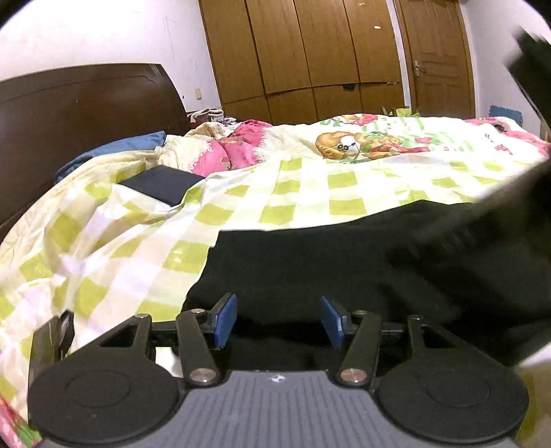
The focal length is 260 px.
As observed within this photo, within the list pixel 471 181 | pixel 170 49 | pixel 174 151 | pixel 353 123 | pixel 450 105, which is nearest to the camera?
pixel 471 181

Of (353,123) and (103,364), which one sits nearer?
(103,364)

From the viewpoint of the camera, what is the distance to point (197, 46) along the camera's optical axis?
5.350 feet

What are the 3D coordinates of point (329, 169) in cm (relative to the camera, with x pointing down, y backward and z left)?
(-14.3, -52.0, -10.7)

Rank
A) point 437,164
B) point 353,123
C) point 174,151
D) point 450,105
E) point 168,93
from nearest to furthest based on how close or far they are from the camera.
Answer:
point 437,164, point 174,151, point 353,123, point 168,93, point 450,105

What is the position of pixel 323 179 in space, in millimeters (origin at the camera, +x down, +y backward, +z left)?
(-115, -495, -90)

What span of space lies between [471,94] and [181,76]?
9.937ft

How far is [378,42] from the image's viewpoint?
1.60m

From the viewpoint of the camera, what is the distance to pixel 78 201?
14.02 inches

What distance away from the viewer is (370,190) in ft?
1.36

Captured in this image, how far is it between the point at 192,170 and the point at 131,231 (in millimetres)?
382

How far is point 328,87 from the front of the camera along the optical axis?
190.0 cm

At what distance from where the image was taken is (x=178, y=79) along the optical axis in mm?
1413

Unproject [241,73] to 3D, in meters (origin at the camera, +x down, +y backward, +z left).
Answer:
(-1.446, -1.920, 0.318)

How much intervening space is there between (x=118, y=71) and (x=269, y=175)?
3.090 feet

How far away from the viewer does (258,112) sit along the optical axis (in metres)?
2.11

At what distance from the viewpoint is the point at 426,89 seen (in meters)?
2.12

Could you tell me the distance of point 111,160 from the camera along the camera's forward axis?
492mm

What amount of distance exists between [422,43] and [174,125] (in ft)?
8.79

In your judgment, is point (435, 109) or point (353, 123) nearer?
point (353, 123)

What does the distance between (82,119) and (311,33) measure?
1.92m

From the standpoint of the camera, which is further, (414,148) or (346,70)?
(346,70)

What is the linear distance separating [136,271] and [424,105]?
9.933ft
